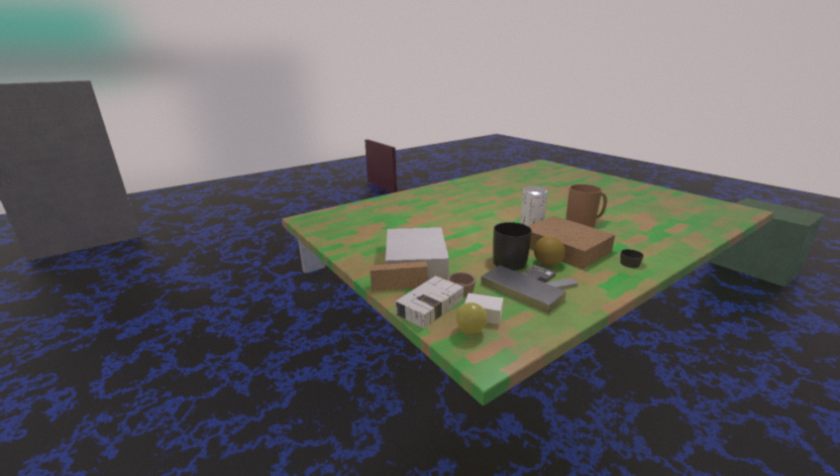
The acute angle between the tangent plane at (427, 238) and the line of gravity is 90°.
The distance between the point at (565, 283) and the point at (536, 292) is 9.6 centimeters.
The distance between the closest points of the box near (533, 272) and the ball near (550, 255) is 1.1 centimeters.
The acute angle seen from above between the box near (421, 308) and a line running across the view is 50°.
